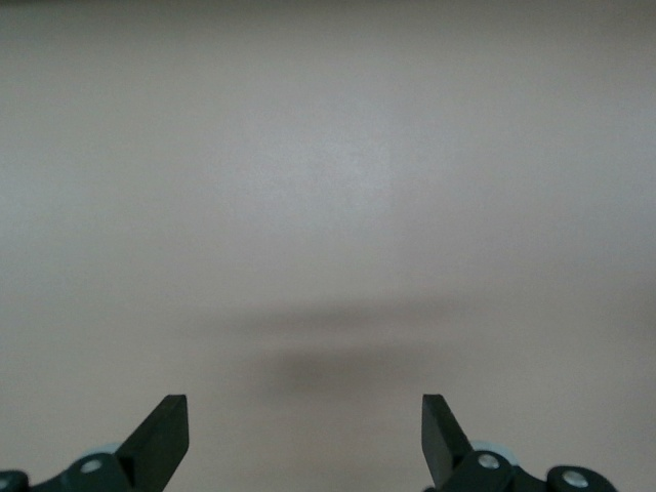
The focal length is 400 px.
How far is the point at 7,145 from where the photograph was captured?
1.737 ft

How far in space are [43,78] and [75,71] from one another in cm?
4.4

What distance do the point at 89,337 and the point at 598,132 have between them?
2.422 feet

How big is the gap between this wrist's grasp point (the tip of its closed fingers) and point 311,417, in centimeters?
42.0

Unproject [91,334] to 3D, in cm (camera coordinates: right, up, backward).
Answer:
(-33.2, -11.7, -54.6)

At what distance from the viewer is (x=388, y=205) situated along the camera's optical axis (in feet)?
1.729

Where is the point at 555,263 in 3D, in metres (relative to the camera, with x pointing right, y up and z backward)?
(0.300, -0.018, -0.528)

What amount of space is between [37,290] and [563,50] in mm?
773

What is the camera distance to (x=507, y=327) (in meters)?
0.535

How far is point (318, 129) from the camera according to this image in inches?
20.54

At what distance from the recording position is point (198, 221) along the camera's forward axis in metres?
0.533

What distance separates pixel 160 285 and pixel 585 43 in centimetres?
64.4

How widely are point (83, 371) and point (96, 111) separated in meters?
0.357

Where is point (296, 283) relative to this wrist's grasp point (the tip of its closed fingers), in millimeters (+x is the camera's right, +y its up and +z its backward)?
(-36, 18, -372)

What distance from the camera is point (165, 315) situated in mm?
542

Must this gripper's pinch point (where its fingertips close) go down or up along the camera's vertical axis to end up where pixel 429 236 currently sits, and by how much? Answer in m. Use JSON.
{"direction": "up", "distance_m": 0.081}

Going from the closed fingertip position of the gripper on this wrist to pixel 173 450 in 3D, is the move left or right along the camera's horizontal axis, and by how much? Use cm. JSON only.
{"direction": "left", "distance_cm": 4.5}

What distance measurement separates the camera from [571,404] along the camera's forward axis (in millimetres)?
540

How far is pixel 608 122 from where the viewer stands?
1.688 feet

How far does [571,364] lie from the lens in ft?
1.761

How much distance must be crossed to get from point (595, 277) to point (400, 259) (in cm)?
26.3

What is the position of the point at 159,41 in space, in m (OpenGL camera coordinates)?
(-0.226, 0.274, -0.517)
